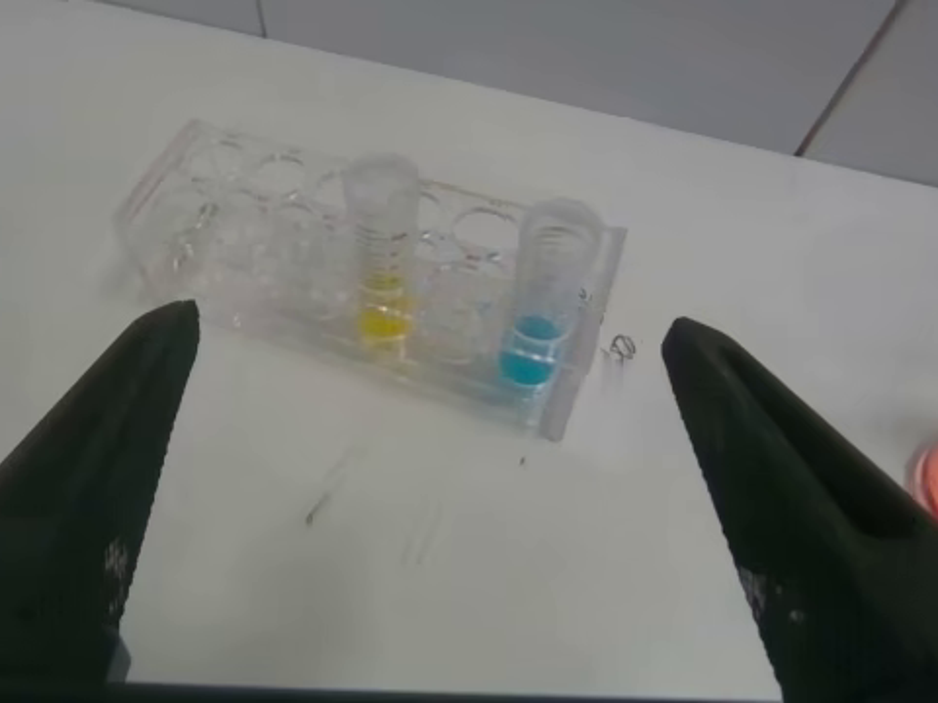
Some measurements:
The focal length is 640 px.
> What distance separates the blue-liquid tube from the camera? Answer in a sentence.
It's roughly 24.0 centimeters from the lens.
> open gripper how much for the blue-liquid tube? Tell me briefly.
Approximately 2.8 centimeters.
